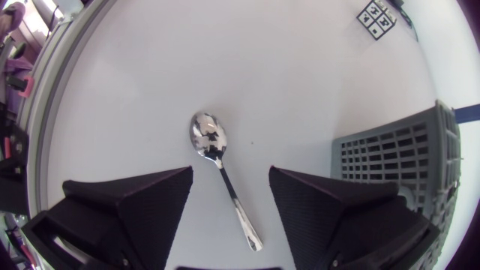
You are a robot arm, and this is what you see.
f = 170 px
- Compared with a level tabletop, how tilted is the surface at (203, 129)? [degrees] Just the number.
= 3
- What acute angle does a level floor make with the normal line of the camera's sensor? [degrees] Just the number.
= 78
